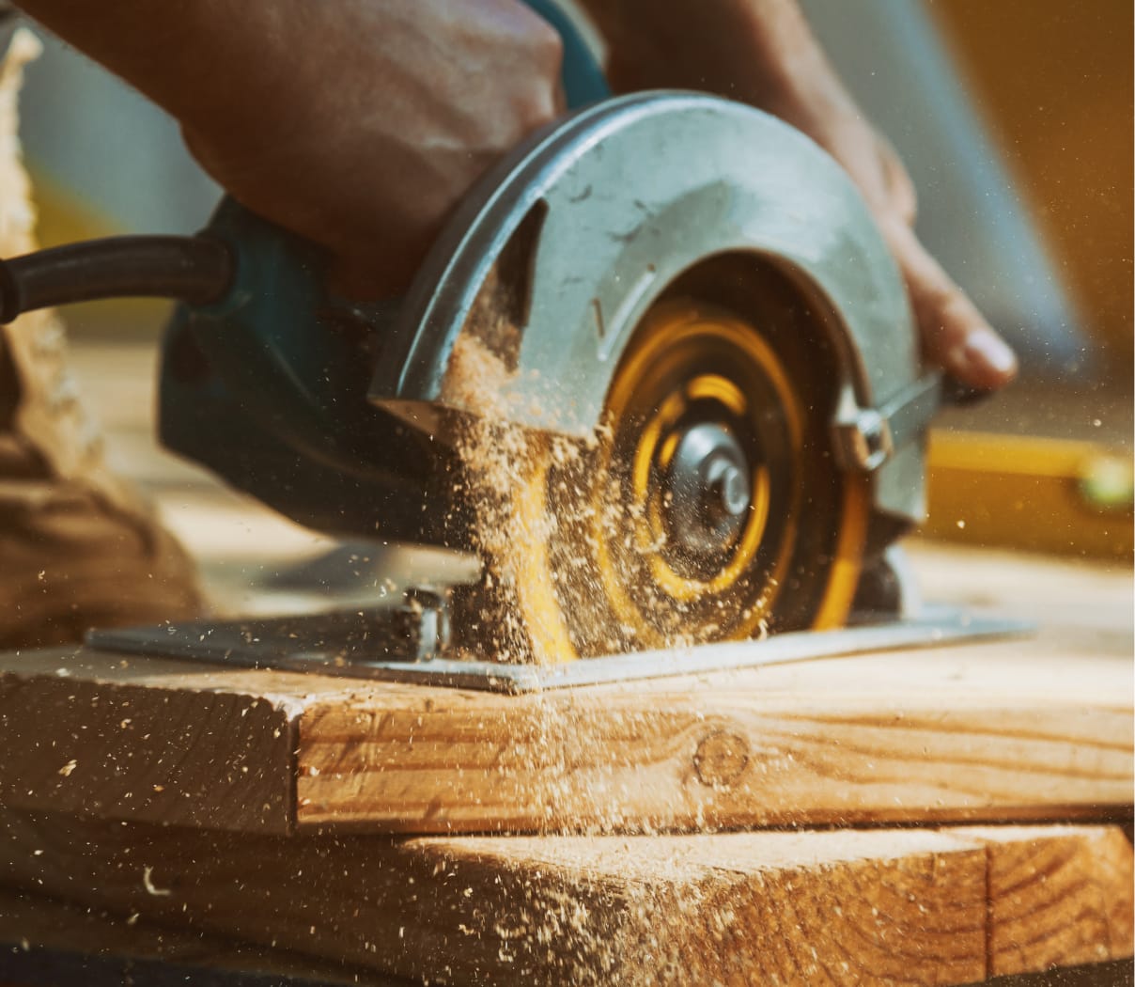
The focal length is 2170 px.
Measured from the camera, is the spot at pixel x=363, y=844 farther than the spot at pixel x=743, y=19?
=> no
In this picture, how far from the camera is the saw blade?
=> 607 millimetres
Along the viewing direction, how far away is the spot at pixel x=618, y=784?
=> 548 millimetres
Has the spot at pixel x=415, y=239 got more than 380 millimetres of space between it and the camera?
=> yes
Measure how far the spot at pixel x=363, y=844 and the saw blade seen at x=692, y=497 are from each other.
=> 141 millimetres
If you stretched a string from the spot at pixel x=415, y=239 straight to the spot at pixel x=743, y=19, how long would it be?
=> 159 millimetres
